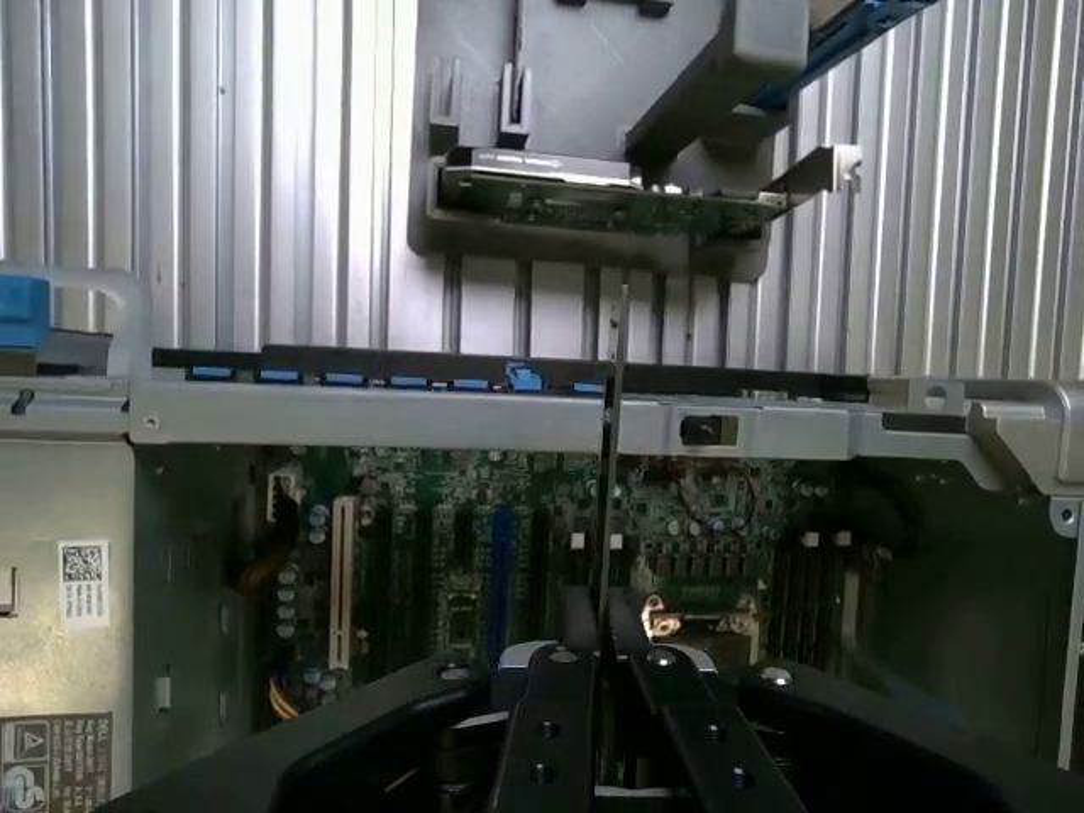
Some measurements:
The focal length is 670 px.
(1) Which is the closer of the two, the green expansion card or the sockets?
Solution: The green expansion card sits closer.
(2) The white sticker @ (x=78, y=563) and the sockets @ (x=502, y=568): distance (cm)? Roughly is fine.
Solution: That's roughly 21 cm.
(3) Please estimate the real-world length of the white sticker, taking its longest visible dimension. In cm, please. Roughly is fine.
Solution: It measures roughly 3 cm.
